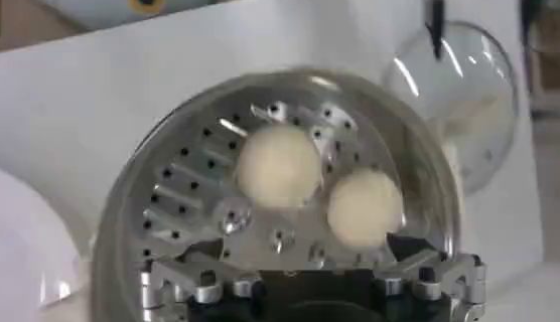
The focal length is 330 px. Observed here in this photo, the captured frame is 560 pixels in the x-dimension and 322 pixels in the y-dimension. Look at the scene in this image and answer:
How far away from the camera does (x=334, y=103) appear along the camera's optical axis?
1.025 ft

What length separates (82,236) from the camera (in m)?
0.40

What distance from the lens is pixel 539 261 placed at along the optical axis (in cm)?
64.0

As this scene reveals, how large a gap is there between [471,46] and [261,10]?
1.191ft

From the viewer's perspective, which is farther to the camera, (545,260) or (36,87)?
(545,260)

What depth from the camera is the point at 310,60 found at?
46.5 cm

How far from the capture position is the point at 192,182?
28.6 cm

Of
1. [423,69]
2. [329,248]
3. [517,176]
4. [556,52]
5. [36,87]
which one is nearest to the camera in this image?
[329,248]

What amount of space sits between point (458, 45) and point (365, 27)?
17.5 cm

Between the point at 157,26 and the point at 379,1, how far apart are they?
32.0cm

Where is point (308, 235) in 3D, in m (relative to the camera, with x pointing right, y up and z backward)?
(0.028, -0.074, -0.322)

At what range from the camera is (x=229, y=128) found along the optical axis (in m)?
0.29

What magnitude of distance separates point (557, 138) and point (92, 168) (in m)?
1.48

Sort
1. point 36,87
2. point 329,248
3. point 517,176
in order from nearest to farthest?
point 329,248
point 36,87
point 517,176

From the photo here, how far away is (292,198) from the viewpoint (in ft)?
0.89

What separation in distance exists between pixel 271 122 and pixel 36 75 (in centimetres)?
27.8

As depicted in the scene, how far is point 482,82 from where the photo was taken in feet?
1.81

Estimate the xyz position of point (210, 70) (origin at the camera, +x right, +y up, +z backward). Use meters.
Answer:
(-0.090, 0.116, -0.426)

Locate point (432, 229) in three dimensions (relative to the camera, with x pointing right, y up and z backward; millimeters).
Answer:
(143, -65, -302)

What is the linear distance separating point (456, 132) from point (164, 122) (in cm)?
44.2

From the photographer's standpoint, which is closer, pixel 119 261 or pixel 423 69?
pixel 119 261

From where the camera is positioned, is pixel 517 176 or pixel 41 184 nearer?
pixel 41 184

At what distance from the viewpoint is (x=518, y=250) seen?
24.38 inches
